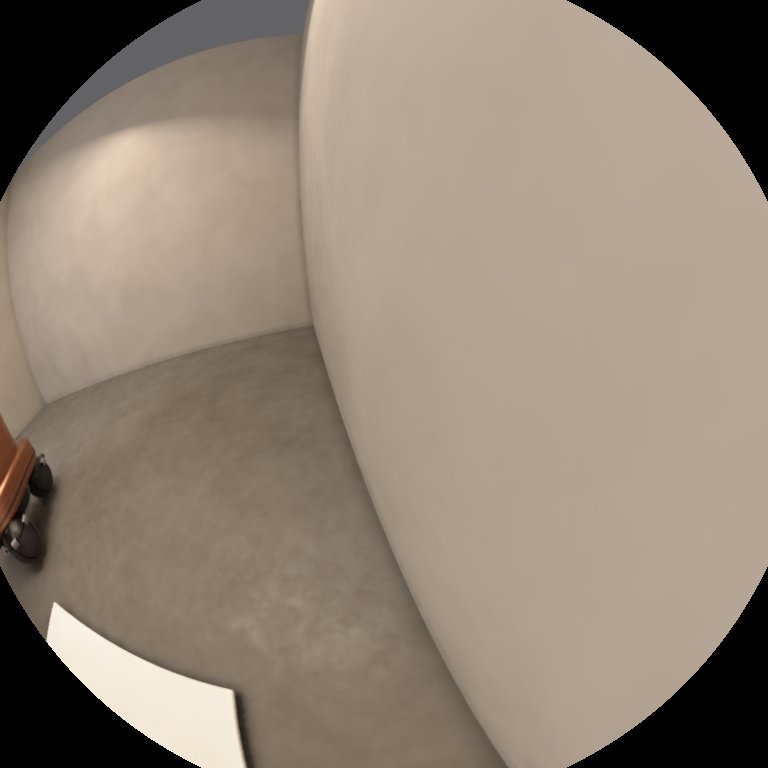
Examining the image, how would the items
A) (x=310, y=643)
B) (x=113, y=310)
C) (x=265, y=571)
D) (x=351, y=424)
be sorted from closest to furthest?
(x=310, y=643) → (x=265, y=571) → (x=351, y=424) → (x=113, y=310)

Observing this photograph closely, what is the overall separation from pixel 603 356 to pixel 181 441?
1003 mm

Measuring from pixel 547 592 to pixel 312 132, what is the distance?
0.85 meters

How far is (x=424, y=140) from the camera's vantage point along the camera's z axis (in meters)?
0.08

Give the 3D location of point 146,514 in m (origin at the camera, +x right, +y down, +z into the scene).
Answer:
(-0.636, 0.349, 0.409)

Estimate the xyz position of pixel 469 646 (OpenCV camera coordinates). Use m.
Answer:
(0.076, 0.232, 0.131)

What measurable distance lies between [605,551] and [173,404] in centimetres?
132.1

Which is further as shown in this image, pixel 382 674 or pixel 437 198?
pixel 382 674

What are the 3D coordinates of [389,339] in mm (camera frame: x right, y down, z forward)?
(4, -34, 191)

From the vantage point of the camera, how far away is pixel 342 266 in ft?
1.04

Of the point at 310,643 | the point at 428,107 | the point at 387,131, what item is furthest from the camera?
the point at 310,643

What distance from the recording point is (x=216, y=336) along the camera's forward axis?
1.51m

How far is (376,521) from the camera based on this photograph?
0.47 meters

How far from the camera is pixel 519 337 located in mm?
70

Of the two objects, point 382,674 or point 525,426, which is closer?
point 525,426

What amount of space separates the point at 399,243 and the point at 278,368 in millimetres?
1118

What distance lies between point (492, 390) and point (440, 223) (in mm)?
73

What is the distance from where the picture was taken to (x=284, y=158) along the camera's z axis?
1.10m

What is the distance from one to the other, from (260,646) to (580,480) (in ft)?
1.68

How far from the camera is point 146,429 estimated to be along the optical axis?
0.72 meters

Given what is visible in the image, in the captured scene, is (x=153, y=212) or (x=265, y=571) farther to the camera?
(x=153, y=212)

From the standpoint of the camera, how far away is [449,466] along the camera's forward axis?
0.13m

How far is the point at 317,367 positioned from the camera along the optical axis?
1117 mm
